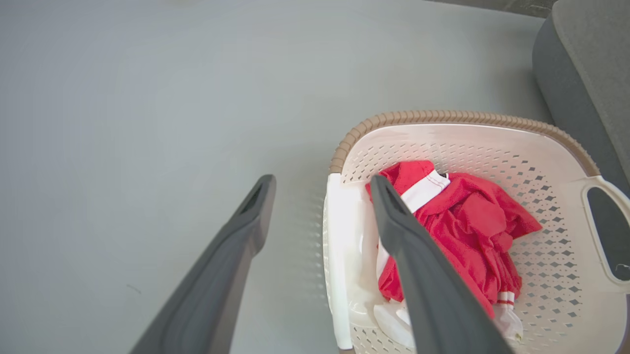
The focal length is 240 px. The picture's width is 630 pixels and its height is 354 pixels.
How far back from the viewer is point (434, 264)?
6.8 centimetres

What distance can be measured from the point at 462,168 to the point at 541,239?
0.113 meters

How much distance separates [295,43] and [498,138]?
1.045 ft

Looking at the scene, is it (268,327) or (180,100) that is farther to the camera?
(180,100)

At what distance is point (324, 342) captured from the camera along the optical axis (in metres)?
0.269

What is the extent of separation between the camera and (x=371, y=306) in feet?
0.895

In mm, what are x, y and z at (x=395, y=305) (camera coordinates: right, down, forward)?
(88, 146, 255)

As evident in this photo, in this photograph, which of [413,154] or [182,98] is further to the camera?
[182,98]

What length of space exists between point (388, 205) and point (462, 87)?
1.298 feet

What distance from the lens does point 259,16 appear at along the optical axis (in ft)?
1.330

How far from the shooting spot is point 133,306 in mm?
267

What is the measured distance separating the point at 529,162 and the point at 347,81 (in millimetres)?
253

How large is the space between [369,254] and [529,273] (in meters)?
0.184

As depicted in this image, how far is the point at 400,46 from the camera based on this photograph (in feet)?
1.311

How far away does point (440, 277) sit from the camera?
6.4cm

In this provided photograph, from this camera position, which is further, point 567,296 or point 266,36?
point 266,36

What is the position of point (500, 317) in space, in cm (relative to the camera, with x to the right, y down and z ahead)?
(19.5, 15.5, 24.0)

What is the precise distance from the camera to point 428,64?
395mm

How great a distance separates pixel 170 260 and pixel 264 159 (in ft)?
0.562

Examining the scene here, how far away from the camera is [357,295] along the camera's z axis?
0.280 m

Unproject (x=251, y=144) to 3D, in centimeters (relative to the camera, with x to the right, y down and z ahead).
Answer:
(-8.9, -3.5, 34.0)
